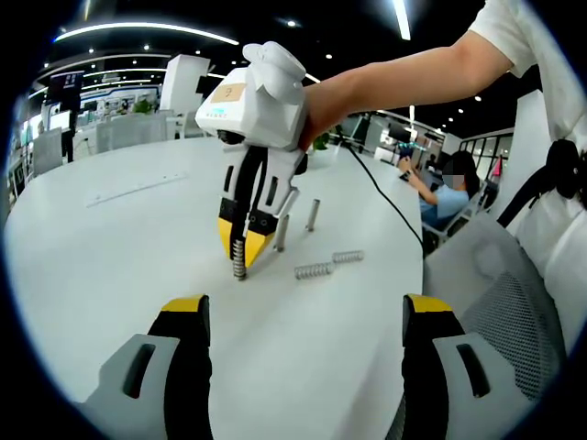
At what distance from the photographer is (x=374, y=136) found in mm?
5382

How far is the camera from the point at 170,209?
301 millimetres

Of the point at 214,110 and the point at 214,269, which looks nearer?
the point at 214,110

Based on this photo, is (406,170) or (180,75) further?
(180,75)

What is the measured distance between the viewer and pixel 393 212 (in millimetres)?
546

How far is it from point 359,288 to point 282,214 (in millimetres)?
155

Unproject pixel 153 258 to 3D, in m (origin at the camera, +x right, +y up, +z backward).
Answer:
(-0.195, -0.058, -0.196)

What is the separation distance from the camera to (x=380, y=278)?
270 millimetres

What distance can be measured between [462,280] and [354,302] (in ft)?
0.590

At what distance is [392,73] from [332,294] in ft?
0.892

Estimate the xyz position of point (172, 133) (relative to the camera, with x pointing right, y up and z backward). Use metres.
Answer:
(-1.965, 1.236, -2.290)

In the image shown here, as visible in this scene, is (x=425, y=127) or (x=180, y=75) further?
(x=425, y=127)

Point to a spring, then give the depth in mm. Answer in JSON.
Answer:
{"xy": [240, 261], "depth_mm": 201}

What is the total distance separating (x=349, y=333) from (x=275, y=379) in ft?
0.314

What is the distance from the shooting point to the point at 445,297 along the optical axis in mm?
219

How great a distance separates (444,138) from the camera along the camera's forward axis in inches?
171.64

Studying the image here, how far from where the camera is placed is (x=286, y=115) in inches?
5.02

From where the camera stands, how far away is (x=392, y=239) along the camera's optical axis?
38.6cm
